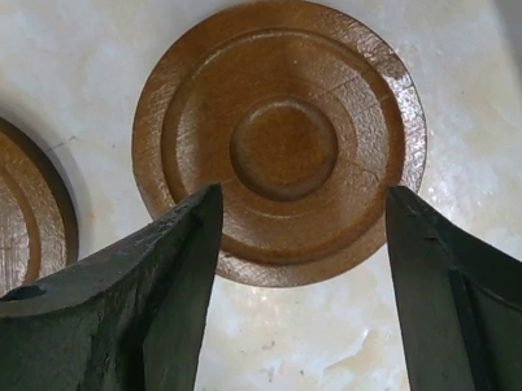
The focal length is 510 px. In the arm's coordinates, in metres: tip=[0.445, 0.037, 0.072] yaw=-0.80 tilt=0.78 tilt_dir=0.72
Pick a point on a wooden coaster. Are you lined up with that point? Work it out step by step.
Wooden coaster: pixel (281, 103)
Going straight down, the gripper lands at: (298, 169)
Error right in the image ≈ -0.007 m
Error up in the image ≈ 0.025 m
Image right, in the arm's axes = (cos(yaw), sin(yaw)) = (cos(-0.80), sin(-0.80)) = (0.697, -0.717)
Image up, in the arm's axes = (-sin(yaw), cos(yaw)) = (0.717, 0.697)
Move = error right · image right + error up · image up = -0.007 · (0.697, -0.717) + 0.025 · (0.717, 0.697) = (0.013, 0.022) m
New position = tip + move = (0.445, 0.037) + (0.013, 0.022) = (0.458, 0.059) m
Distance to move = √(0.013² + 0.022²) = 0.026 m
Lined up (within 0.02 m)? 0.026 ≥ 0.02, so no
